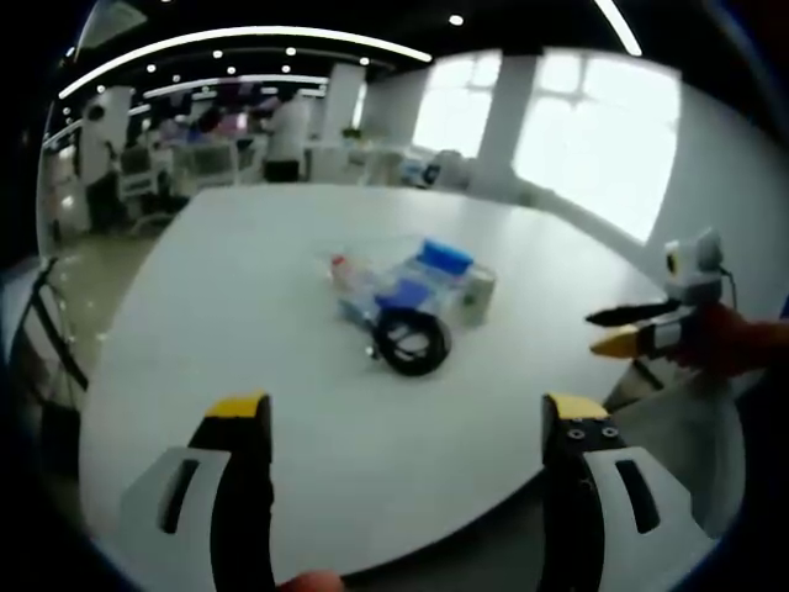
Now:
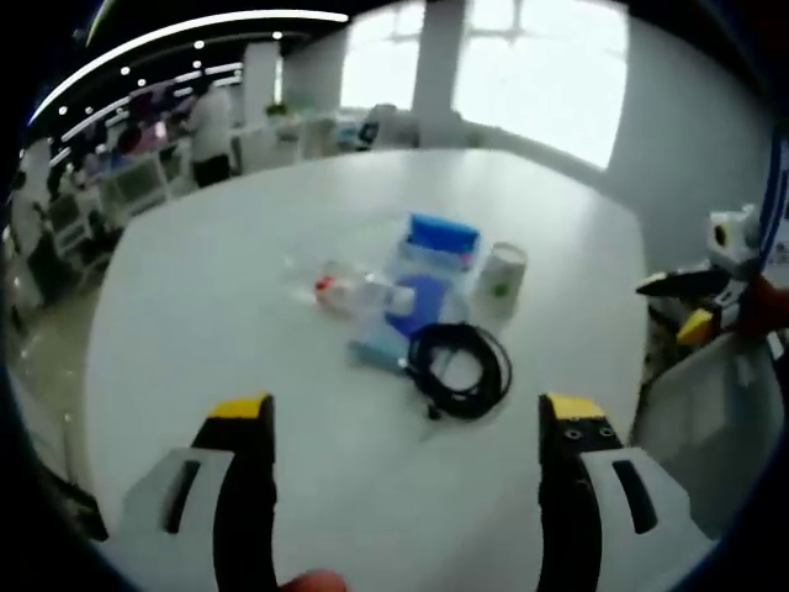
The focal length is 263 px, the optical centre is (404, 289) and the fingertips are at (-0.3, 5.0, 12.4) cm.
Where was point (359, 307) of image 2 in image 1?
[357, 285]
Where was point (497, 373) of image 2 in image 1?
[442, 351]
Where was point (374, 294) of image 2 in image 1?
[368, 278]
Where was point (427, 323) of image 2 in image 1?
[401, 305]
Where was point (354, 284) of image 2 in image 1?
[358, 269]
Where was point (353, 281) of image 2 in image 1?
[358, 266]
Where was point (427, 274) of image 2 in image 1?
[419, 281]
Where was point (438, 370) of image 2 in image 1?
[395, 336]
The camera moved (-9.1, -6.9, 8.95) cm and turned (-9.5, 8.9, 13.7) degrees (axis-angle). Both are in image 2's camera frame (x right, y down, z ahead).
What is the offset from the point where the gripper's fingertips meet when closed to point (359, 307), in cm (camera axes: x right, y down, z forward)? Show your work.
Match in image 1: (357, 285)
Lens distortion: small
With the camera's turn undone = (357, 285) rotated by (9.5, -8.9, -13.7) degrees = (308, 257)
Shift in x = 308 − 359 = -51 px
Pixels from centre = 308 − 404 = -96 px
Depth = (focal length × move right − pixels from centre × move ahead) ÷ shift = (263 × (-9.1) − (-96) × 8.95) ÷ (-51) = (-2393.3 − (-859.2)) ÷ (-51) = -1534.1 ÷ (-51) = 30.1 cm
Right of the camera = (x − centre x) × depth ÷ focal length = (359 − 404) × 30.1 ÷ 263 = -5.2 cm
Down from the camera = (y − centre y) × depth ÷ focal length = (307 − 289) × 30.1 ÷ 263 = 2.1 cm
From the fingertips = (right, down, depth) − fingertips = (-5.2, 2.1, 30.1) − (-0.3, 5.0, 12.4) = (-4.9, -2.9, 17.7) cm
Between the fingers? no
